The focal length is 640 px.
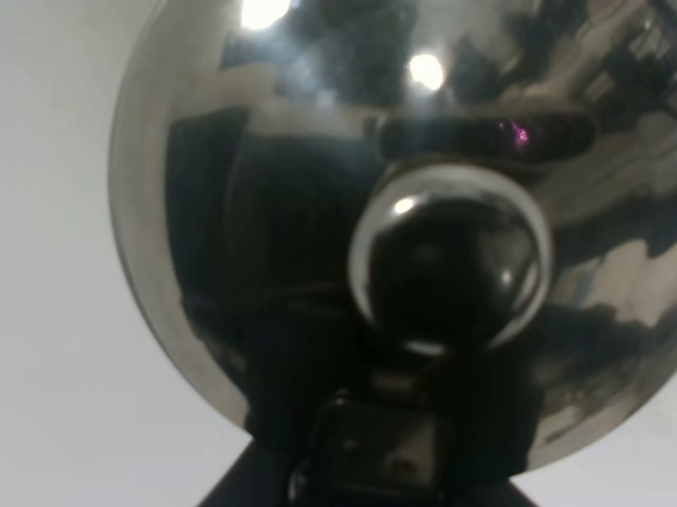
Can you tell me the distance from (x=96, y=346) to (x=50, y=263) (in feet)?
0.185

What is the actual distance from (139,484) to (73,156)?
0.206 metres

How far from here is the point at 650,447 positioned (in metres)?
0.335

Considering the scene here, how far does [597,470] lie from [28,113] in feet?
1.267

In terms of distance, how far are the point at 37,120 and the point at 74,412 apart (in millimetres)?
173

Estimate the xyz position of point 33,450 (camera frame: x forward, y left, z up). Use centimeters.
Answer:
(39.2, 18.8, -11.7)

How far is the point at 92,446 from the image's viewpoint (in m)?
0.397

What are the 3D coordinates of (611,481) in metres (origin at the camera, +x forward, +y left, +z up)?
(0.385, -0.160, -0.133)

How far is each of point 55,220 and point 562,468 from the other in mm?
343

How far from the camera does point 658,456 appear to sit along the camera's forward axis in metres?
0.337

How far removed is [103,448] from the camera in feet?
1.308

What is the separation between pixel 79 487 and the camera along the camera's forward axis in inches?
15.94

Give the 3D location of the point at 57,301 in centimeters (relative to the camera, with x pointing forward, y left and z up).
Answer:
(37.8, 16.7, -2.5)

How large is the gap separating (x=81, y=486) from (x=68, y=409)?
53mm

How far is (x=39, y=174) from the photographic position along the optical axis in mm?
362

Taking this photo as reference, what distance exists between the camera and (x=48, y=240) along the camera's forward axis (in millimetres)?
369

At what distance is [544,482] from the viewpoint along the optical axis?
441 mm

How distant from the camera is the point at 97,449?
39.8cm
